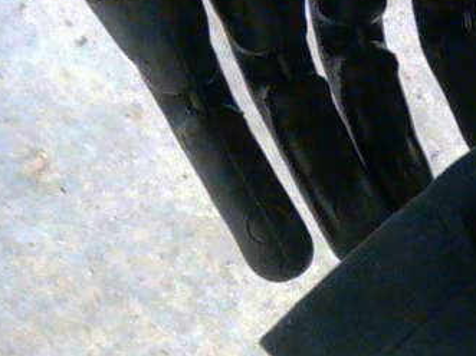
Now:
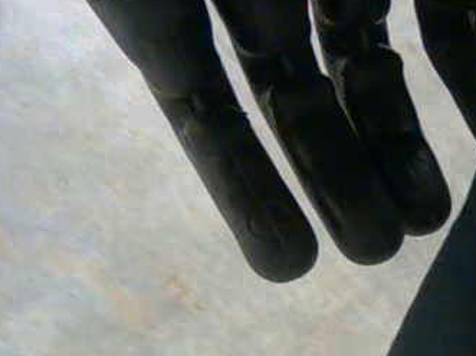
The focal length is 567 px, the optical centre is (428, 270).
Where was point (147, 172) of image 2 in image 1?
[11, 23]
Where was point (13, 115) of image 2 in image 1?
out of view
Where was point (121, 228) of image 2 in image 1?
out of view
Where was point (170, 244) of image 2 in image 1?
[33, 112]
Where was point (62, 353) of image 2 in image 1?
out of view
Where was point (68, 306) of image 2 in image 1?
out of view
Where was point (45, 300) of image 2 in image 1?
out of view
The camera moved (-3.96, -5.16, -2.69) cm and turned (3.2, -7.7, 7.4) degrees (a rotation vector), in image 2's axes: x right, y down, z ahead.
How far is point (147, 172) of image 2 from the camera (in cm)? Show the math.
In image 1: (11, 23)
Lens distortion: too large to triangulate
Depth by eye ≈ 66.3 cm
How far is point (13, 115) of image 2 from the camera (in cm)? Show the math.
In image 1: out of view, so can't triangulate
Depth by eye ≈ 62.8 cm
